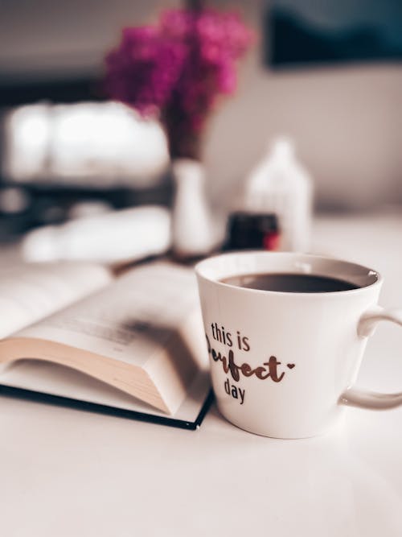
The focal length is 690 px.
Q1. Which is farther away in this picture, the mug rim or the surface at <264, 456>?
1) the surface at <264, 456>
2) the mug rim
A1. 2)

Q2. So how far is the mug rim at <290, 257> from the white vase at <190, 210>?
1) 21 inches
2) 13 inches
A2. 2)

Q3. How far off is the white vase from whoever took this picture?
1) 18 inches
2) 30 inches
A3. 2)

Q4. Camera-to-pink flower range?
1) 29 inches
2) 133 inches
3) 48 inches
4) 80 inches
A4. 1)

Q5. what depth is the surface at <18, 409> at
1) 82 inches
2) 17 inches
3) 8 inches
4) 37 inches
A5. 2)

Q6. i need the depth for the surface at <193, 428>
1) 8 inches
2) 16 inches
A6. 2)

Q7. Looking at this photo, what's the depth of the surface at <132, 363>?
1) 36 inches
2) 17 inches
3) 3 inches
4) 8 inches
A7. 2)

